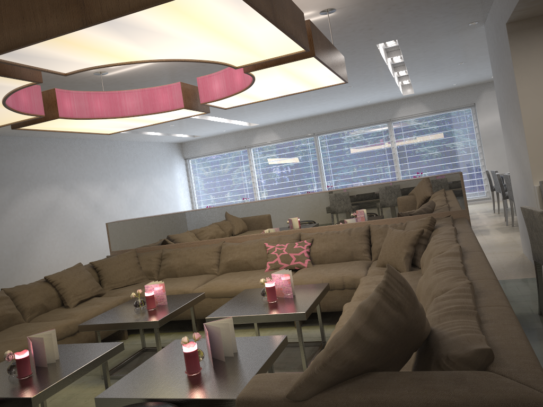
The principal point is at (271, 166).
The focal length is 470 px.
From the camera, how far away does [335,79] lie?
3.72 meters

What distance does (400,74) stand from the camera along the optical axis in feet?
27.2

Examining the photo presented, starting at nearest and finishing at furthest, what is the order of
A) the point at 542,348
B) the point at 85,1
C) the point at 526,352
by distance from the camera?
1. the point at 526,352
2. the point at 85,1
3. the point at 542,348

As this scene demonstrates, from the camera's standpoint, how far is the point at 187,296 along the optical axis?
143 inches

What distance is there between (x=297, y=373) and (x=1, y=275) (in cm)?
679

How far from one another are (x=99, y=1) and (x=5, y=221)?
6.36 metres

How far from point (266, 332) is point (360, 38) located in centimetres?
304

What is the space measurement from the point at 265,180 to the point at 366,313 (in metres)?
10.4

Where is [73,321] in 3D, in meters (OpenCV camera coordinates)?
(-1.49, 1.17, 3.54)

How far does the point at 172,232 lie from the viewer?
5001 millimetres

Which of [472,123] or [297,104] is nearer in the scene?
[297,104]

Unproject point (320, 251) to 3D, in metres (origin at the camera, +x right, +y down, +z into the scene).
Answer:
(0.42, 0.74, 4.10)

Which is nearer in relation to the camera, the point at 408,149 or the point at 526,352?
the point at 526,352

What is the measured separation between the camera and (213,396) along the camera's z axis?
1810 millimetres

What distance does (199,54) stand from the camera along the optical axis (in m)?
2.43

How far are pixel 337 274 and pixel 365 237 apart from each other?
0.59 meters

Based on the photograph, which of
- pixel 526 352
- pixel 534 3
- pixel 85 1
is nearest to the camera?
pixel 526 352

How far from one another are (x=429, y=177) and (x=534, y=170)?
2.70 ft

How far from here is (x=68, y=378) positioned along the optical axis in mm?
2300

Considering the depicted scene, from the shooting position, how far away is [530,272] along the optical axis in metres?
4.27

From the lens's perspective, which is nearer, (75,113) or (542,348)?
(542,348)

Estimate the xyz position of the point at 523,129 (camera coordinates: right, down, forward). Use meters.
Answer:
(2.10, -0.31, 3.90)

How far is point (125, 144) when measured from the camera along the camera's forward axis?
395 inches
